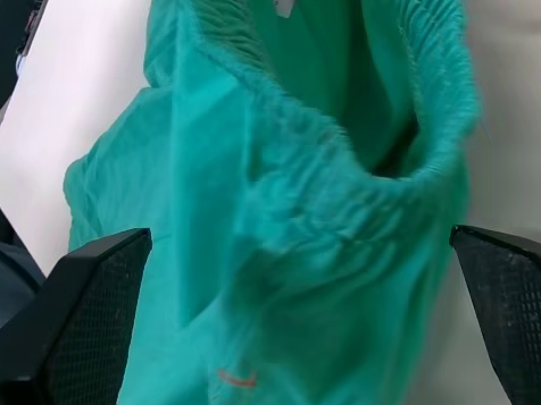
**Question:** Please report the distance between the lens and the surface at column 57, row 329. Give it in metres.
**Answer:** ~0.061 m

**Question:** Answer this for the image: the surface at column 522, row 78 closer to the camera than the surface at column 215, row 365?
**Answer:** no

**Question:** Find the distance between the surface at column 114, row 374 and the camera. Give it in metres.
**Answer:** ~0.081 m

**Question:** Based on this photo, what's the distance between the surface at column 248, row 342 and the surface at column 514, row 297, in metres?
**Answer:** ~0.057 m

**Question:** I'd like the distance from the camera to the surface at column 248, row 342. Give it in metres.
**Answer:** ~0.105 m

